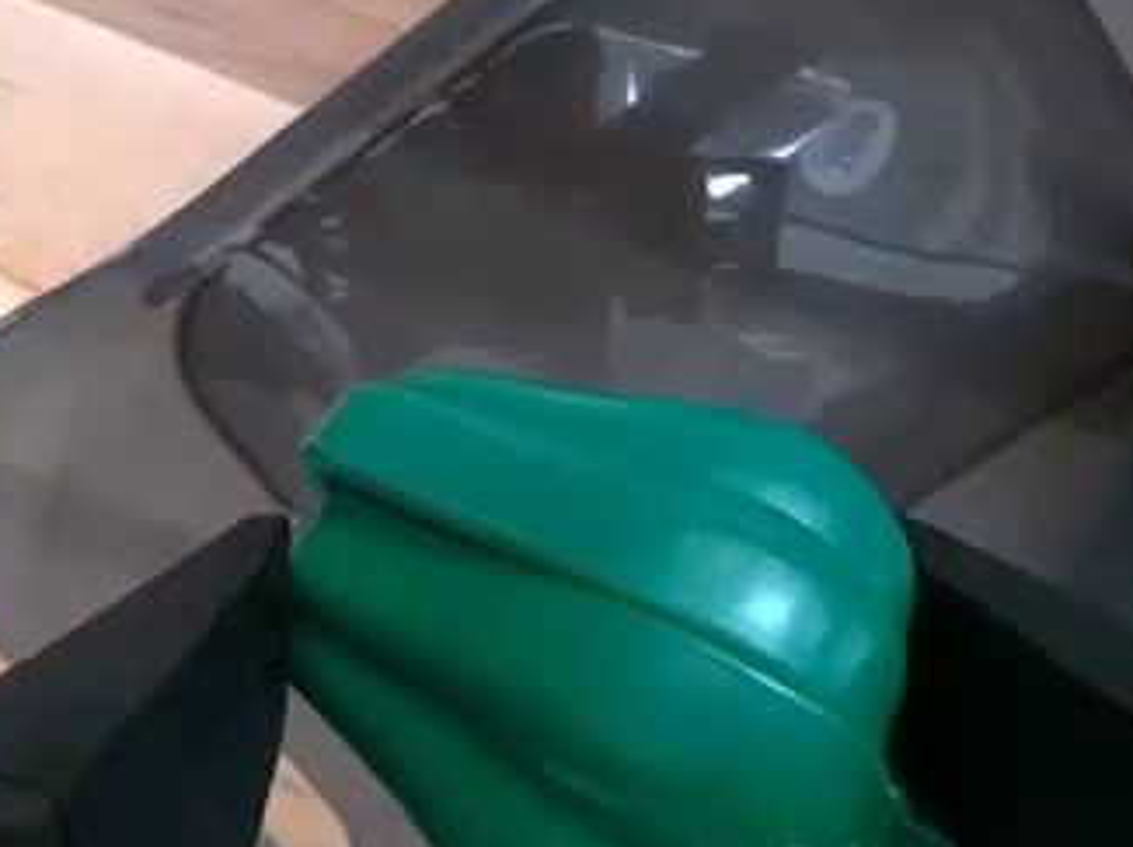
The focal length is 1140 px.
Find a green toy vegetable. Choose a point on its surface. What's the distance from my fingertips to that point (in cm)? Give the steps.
Where the fingertips would meet: at (591, 561), depth ≈ 10.9 cm
Green toy vegetable: at (604, 625), depth ≈ 8.2 cm
Forward = object depth − fingertip depth = 8.2 − 10.9 = -2.7 cm
Right of the fingertips ≈ -0.2 cm
Down from the fingertips ≈ 0.0 cm
Total distance = √(forward² + right² + down²) = √((-2.7)² + (-0.2)² + 0.0²) = 2.7 cm
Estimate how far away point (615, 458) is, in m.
0.089
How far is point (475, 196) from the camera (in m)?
0.212
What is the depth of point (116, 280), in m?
0.216
